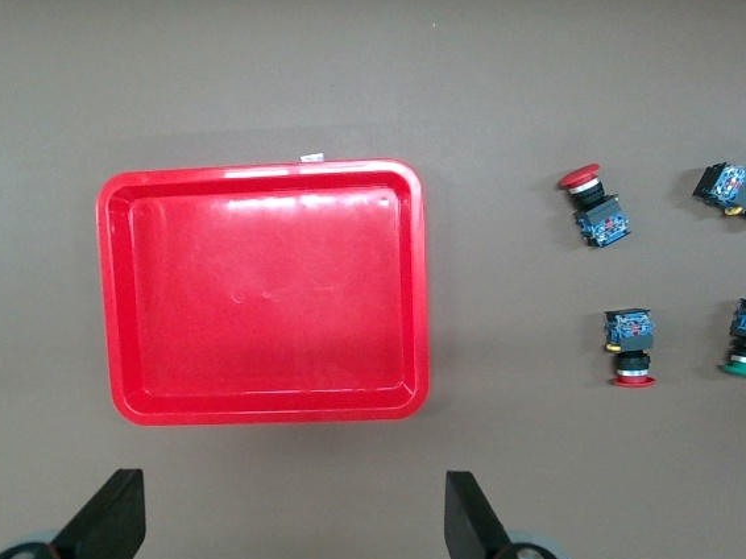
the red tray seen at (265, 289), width 32.8 centimetres
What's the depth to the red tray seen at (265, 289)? 54.3 centimetres
